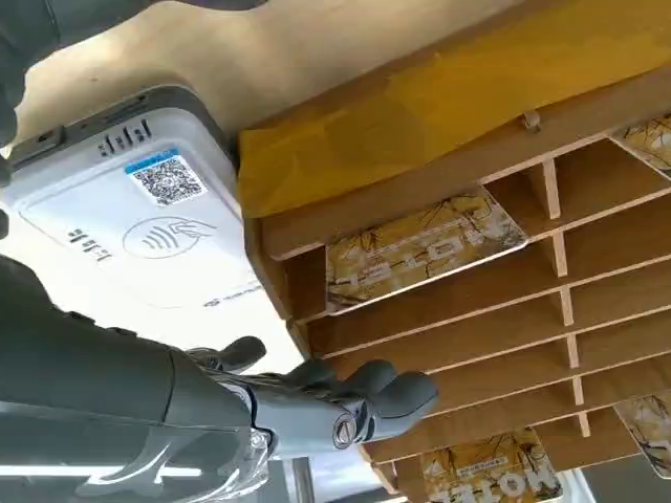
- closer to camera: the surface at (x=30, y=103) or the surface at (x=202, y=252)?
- the surface at (x=30, y=103)
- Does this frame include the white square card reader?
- yes
